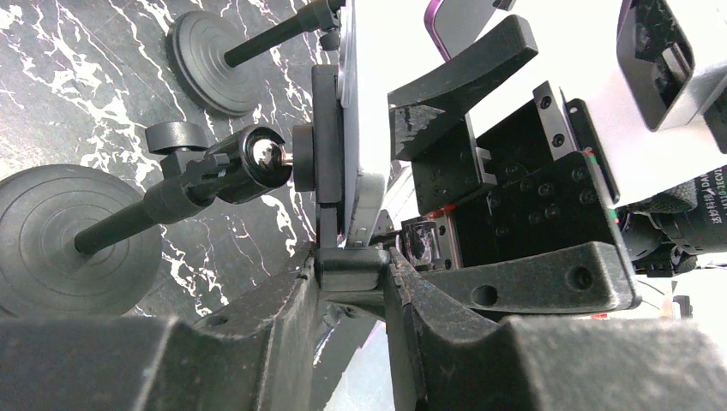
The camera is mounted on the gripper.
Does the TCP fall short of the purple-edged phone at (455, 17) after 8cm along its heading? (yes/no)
yes
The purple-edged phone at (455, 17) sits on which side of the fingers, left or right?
right
